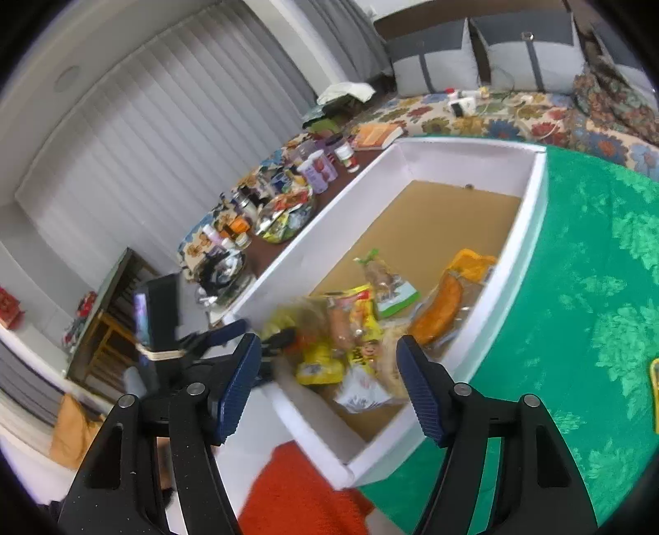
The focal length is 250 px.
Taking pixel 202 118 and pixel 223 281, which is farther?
pixel 202 118

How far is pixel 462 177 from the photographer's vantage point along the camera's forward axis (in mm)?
407

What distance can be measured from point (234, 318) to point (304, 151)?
744 mm

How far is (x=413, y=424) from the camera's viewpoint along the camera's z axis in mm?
163

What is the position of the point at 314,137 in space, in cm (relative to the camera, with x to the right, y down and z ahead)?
(-6.8, -77.2, 130.2)

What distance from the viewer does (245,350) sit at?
0.339 ft

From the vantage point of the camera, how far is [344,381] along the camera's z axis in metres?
0.29

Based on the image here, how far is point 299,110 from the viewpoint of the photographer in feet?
8.45

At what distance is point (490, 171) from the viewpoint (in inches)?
13.62

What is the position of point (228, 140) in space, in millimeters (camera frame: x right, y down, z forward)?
(-1029, -1402, 2281)

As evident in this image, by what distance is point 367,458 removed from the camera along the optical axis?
0.16 metres

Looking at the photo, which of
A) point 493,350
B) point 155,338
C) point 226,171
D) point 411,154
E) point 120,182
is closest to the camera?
point 155,338

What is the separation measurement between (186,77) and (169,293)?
2.77 m

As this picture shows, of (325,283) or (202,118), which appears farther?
(202,118)

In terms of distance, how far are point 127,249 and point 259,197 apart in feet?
6.37

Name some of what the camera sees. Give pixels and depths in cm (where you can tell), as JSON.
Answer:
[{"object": "orange packet", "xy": [437, 309], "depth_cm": 29.7}, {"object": "box", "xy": [523, 255]}, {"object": "yellow bags", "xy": [363, 321], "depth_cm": 33.2}]

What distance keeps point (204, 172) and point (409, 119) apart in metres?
2.12

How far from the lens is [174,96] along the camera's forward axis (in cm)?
168.6
